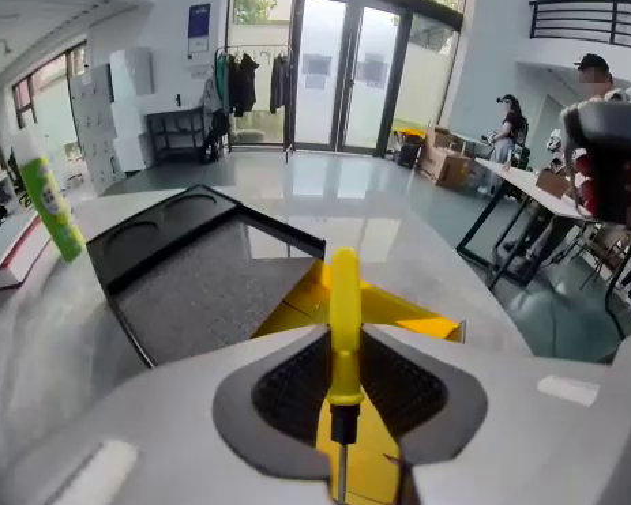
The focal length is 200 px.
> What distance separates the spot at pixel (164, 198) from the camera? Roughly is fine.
That's 44cm.
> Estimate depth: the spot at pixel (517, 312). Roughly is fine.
About 104cm.
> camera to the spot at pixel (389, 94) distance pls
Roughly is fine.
252cm or so.
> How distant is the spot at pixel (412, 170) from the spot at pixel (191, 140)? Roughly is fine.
It's about 346cm.
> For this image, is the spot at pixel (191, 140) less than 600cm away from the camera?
yes
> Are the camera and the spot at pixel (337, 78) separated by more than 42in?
yes
